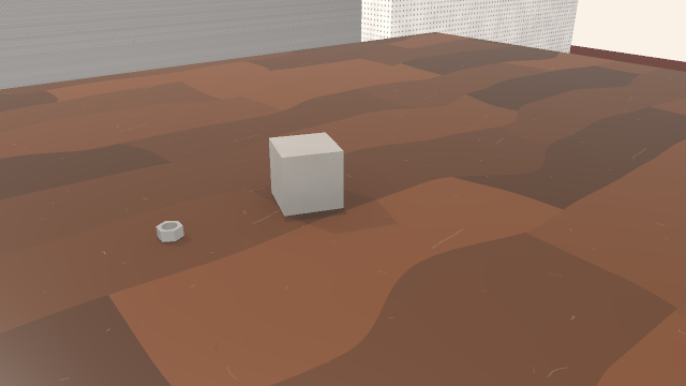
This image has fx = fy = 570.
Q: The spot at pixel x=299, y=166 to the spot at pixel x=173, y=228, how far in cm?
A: about 6.0 centimetres
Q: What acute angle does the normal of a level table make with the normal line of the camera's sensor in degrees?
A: about 66°
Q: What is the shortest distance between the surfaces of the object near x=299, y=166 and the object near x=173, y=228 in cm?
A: about 4.5 centimetres
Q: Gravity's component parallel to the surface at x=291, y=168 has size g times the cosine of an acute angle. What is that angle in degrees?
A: about 0°
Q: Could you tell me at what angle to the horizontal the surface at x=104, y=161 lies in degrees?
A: about 0°
